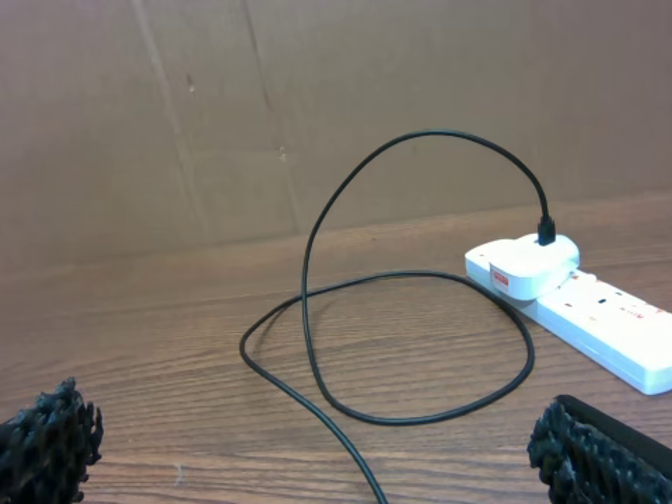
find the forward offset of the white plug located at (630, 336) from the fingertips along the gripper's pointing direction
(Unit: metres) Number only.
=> 0.190
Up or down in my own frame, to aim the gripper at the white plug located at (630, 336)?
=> down
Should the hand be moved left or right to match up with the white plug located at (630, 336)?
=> right
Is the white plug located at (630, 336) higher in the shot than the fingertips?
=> yes
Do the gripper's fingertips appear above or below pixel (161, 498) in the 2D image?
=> above
